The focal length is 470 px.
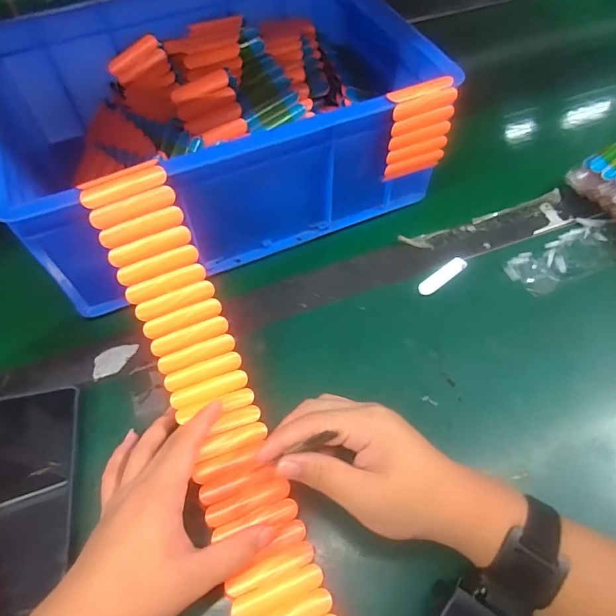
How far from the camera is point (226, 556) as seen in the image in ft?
1.019

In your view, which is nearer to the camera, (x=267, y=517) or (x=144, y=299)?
(x=267, y=517)

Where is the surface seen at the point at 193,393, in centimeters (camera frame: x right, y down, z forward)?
(-9.3, 6.9, 38.0)

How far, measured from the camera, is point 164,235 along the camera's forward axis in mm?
368

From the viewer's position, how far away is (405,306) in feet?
1.494

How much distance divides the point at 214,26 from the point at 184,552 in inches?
20.89

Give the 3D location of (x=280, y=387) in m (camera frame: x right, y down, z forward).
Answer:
(-0.024, 0.070, 0.409)

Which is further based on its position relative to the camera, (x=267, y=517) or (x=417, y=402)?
(x=417, y=402)

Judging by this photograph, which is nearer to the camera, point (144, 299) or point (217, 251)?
point (144, 299)

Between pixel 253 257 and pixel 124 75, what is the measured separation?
0.268 m

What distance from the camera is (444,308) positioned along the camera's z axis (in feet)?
1.471

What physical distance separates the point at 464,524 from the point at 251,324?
0.791 feet

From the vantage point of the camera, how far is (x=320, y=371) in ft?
1.395

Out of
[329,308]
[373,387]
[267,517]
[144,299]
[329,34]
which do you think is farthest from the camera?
[329,34]

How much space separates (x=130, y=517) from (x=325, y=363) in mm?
200

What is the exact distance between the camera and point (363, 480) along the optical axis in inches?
11.46

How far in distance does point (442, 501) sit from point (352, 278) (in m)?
0.244

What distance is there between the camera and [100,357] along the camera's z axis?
0.437m

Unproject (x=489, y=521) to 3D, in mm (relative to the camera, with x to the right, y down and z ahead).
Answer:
(109, 129, 284)

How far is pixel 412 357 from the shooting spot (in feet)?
1.407

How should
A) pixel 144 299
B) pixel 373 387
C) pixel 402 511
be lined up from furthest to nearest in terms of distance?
pixel 373 387 > pixel 144 299 > pixel 402 511

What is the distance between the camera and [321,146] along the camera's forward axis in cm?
41.5

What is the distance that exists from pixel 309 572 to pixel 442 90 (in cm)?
39.5
